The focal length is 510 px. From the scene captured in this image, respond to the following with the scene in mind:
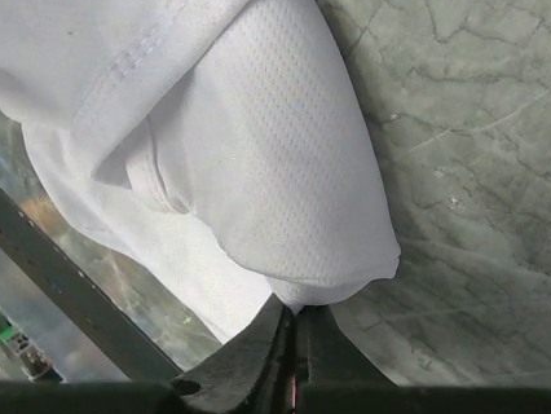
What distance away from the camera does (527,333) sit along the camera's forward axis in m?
0.11

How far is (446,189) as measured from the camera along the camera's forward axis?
10.4 centimetres

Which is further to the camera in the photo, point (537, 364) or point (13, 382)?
point (537, 364)

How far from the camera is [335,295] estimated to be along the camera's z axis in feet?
0.40

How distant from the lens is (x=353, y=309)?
15.1cm

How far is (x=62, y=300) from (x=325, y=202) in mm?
369

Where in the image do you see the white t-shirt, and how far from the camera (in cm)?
[245,142], 11.0 cm

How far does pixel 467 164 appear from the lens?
97 mm

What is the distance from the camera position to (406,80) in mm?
96

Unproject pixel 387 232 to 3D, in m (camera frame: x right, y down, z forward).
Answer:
(0.026, 0.006, 0.116)

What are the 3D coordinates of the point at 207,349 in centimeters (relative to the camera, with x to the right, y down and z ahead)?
(-3.5, 7.5, 26.7)

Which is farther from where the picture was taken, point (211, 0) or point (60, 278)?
point (60, 278)

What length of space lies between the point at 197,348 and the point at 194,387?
0.21m

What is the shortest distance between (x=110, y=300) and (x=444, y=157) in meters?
0.29

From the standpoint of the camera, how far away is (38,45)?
0.519ft

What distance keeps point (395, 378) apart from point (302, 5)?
115 millimetres

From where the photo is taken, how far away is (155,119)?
13.7cm

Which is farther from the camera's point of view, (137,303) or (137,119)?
(137,303)
